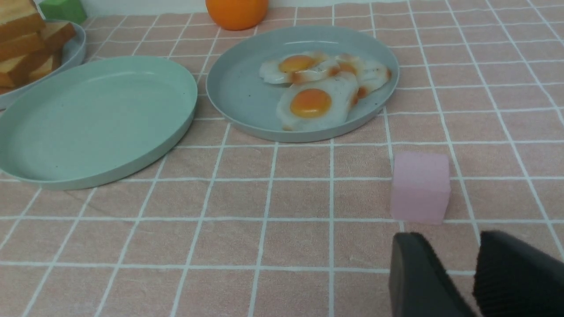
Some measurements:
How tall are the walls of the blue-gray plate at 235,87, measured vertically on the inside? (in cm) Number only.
1.8
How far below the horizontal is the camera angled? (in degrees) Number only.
44
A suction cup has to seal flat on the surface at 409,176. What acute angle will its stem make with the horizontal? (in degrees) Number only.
89
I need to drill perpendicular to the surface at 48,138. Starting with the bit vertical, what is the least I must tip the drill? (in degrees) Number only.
1
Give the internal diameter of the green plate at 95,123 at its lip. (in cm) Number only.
18.0
